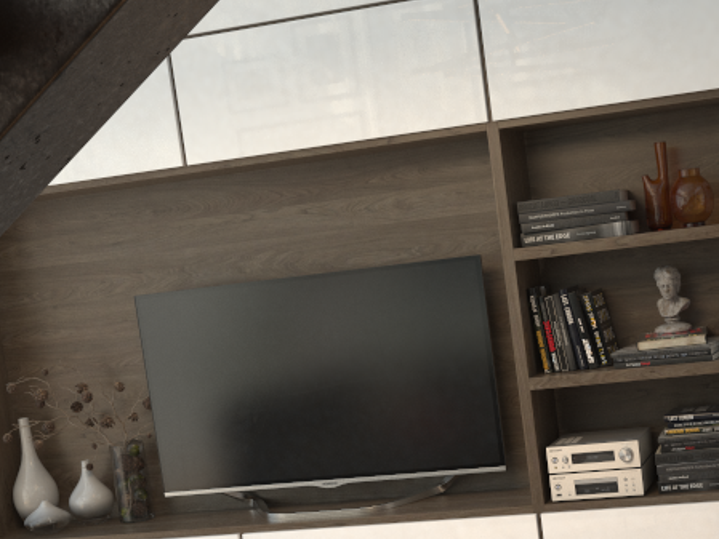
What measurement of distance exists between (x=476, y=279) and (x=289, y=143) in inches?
28.1

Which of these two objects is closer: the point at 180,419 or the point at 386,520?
the point at 386,520

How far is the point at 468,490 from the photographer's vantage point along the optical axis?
4675mm

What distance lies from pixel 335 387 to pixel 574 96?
125 cm

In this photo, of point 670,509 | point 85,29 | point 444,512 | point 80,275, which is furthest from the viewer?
point 80,275

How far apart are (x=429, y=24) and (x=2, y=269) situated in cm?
190

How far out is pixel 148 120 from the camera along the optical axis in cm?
462

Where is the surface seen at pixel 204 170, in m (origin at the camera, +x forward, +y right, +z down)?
(4.58, -0.48, -0.31)

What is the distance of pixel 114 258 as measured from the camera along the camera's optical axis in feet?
16.6

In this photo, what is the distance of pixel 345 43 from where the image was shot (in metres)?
4.38

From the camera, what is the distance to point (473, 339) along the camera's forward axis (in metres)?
4.50

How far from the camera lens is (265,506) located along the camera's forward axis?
4818 millimetres

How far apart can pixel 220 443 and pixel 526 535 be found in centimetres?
114

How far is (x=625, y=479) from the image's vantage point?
13.7ft

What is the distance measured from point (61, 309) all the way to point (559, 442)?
189 cm

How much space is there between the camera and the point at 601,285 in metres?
4.48

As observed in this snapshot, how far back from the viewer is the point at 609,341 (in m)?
4.35

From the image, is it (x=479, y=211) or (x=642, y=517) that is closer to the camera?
(x=642, y=517)

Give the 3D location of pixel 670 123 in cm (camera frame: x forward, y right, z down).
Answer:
(438, 96, -45)

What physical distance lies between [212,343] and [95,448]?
1.83 feet

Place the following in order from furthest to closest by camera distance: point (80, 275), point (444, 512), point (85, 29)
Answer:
point (80, 275) > point (444, 512) > point (85, 29)

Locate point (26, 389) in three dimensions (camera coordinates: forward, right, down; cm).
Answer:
(523, -119, 44)

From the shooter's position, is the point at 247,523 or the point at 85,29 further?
the point at 247,523
